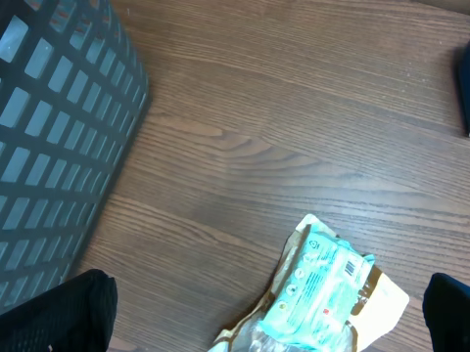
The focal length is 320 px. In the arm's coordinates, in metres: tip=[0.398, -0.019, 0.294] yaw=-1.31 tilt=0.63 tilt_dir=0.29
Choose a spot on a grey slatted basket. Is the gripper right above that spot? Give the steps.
Grey slatted basket: at (50, 83)
Spot straight below the gripper: (266, 247)
Error right in the image: about -0.156 m
Error up in the image: about 0.120 m
Image right, in the arm's axes = (cos(yaw), sin(yaw)) = (cos(-1.31), sin(-1.31)) = (0.258, -0.966)
Image up, in the arm's axes = (-sin(yaw), cos(yaw)) = (0.966, 0.258)
Move = error right * image right + error up * image up = -0.156 * (0.258, -0.966) + 0.120 * (0.966, 0.258) = (0.076, 0.182) m
Target = tip + move = (0.398, -0.019) + (0.076, 0.182) = (0.474, 0.163) m
Distance to move = sqrt(0.076^2 + 0.182^2) = 0.197 m
Lined up (within 0.02 m)? 0.197 >= 0.02, so no
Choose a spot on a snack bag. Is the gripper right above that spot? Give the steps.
Snack bag: at (333, 303)
Spot straight below the gripper: (266, 247)
Error right in the image: about 0.071 m
Error up in the image: about -0.056 m
Image right, in the arm's axes = (cos(yaw), sin(yaw)) = (cos(-1.31), sin(-1.31)) = (0.258, -0.966)
Image up, in the arm's axes = (-sin(yaw), cos(yaw)) = (0.966, 0.258)
Move = error right * image right + error up * image up = 0.071 * (0.258, -0.966) + (-0.056) * (0.966, 0.258) = (-0.036, -0.083) m
Target = tip + move = (0.398, -0.019) + (-0.036, -0.083) = (0.362, -0.102) m
Distance to move = sqrt((-0.036)^2 + (-0.083)^2) = 0.090 m
Lined up (within 0.02 m)? 0.090 >= 0.02, so no
